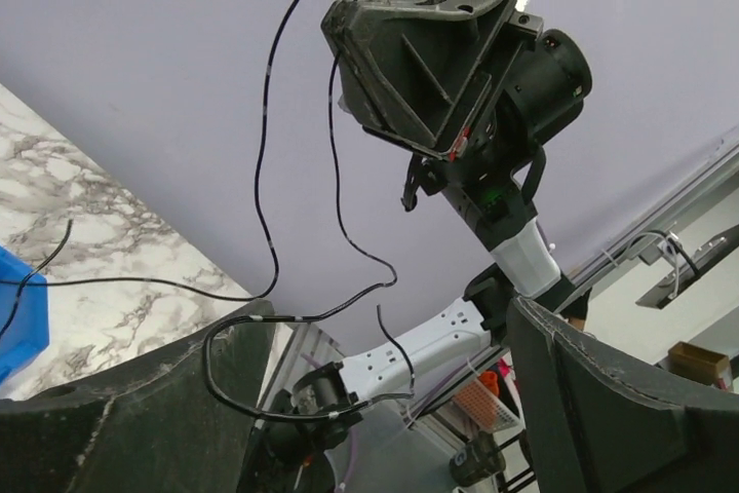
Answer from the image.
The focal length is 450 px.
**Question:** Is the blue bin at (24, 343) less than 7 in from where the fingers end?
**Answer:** no

